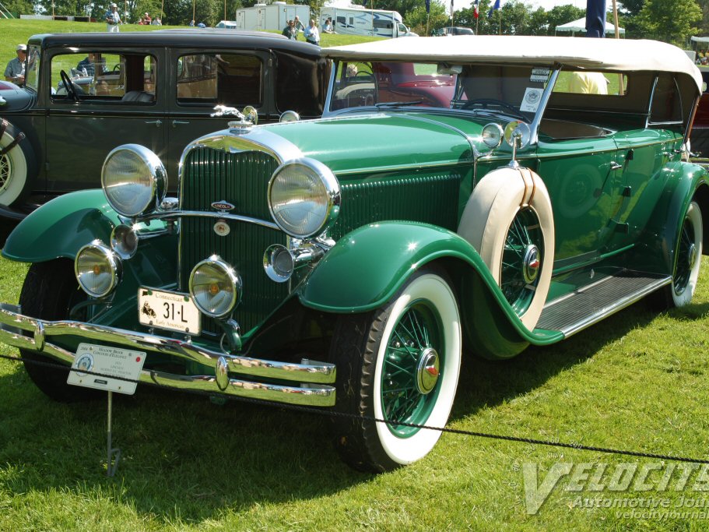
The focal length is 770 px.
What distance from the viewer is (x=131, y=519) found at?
280 cm

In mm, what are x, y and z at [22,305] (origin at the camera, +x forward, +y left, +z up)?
(3590, 1542, -184)

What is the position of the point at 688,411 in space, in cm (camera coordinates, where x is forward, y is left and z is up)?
(389, -169, -74)

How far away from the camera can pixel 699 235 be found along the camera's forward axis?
5.81 metres

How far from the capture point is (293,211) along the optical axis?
119 inches

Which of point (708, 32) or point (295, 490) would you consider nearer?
point (295, 490)

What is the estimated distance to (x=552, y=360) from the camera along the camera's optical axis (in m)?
4.61

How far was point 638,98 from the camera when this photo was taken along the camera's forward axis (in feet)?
18.4

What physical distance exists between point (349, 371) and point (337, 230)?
2.52 feet

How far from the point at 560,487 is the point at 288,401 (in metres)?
1.18

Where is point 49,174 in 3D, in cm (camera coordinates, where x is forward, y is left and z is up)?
(752, 297, 89)

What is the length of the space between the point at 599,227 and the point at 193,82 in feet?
13.8

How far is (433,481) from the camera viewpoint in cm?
312

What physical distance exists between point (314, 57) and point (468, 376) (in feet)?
14.7

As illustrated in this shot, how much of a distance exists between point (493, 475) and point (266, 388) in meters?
1.05

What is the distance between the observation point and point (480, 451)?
11.2 ft

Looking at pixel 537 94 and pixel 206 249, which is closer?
pixel 206 249

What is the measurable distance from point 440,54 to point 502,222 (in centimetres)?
121

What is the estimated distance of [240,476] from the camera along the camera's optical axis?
312 cm

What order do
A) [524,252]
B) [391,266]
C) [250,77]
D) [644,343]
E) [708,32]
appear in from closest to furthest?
[391,266], [524,252], [644,343], [250,77], [708,32]

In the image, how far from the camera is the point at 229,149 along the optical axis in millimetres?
3268

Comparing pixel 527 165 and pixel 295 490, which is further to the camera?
pixel 527 165

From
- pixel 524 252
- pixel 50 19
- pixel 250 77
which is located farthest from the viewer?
pixel 50 19
